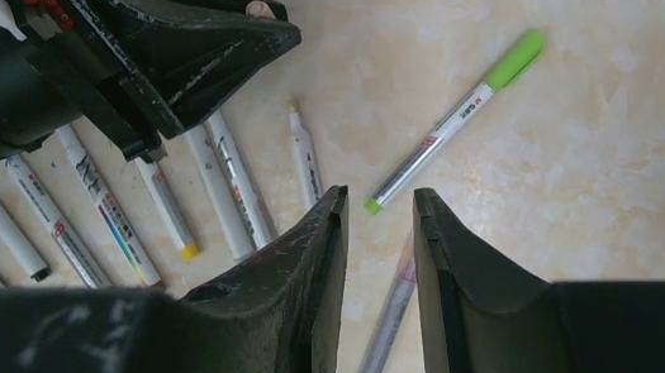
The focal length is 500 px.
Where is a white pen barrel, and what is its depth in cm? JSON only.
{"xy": [13, 238], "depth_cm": 29.5}
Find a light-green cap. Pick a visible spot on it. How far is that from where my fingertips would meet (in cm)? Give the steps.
Where the fingertips would meet: pixel (382, 195), depth ≈ 14.9 cm
Light-green cap: pixel (528, 48), depth ≈ 28.4 cm
Ahead = object depth - fingertip depth = 28.4 - 14.9 = 13.5 cm
Right of the fingertips ≈ 8.0 cm
Down from the fingertips ≈ -6.6 cm
Distance = sqrt(ahead^2 + right^2 + down^2) = sqrt(13.5^2 + 8.0^2 + (-6.6)^2) = 17.0 cm
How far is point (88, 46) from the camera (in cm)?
18.7
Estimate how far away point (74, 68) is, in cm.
18.2
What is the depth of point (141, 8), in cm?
19.1
